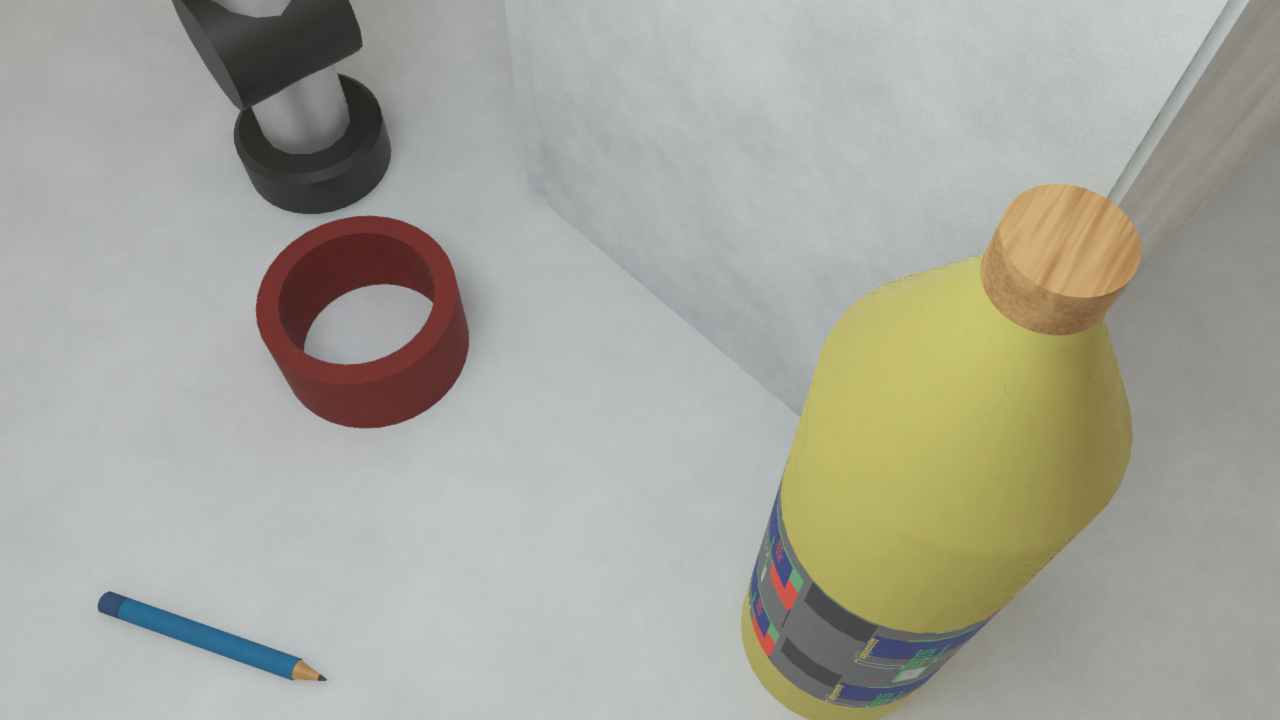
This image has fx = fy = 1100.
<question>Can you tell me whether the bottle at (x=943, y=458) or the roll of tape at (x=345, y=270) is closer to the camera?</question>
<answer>bottle</answer>
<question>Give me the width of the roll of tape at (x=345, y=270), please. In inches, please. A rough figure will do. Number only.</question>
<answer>4</answer>
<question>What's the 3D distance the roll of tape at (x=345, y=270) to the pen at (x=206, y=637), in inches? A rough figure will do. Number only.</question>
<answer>8</answer>
